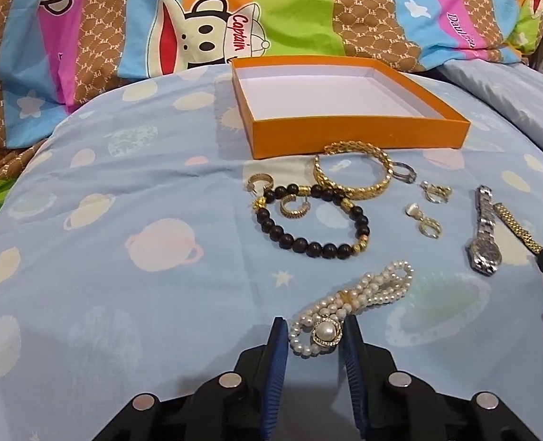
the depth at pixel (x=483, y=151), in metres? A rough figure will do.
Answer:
0.24 m or so.
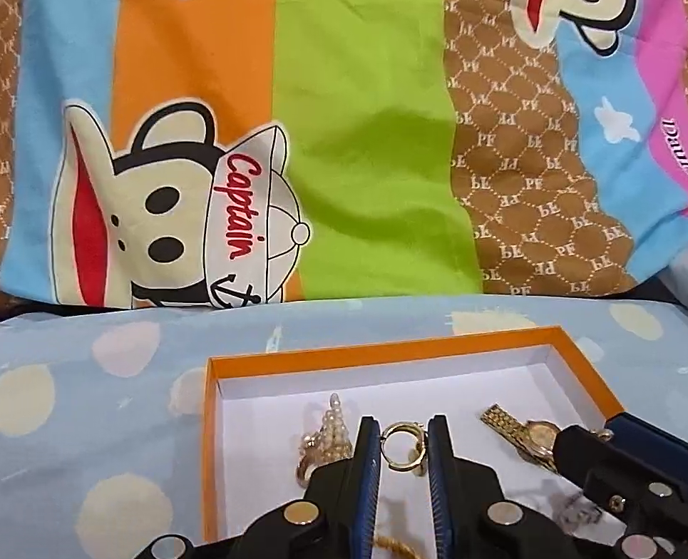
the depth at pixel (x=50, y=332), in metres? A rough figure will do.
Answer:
0.26 m or so.
